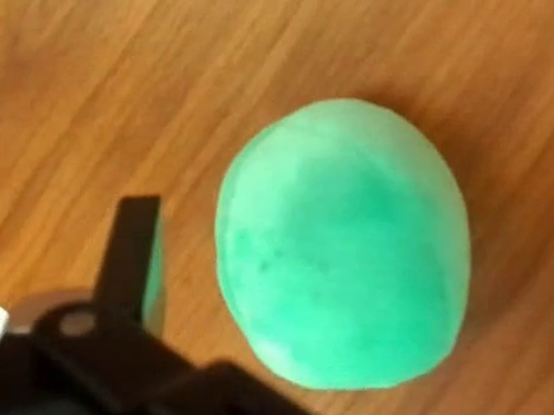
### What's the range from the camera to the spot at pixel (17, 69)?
275 millimeters

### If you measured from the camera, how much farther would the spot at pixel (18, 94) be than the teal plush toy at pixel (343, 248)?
65 millimeters

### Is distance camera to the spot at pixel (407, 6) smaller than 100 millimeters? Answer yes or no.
no

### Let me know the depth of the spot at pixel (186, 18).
256 millimeters

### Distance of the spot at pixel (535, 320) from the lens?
262 millimeters

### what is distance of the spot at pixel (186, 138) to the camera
269 millimeters

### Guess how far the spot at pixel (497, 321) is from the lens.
265 millimeters

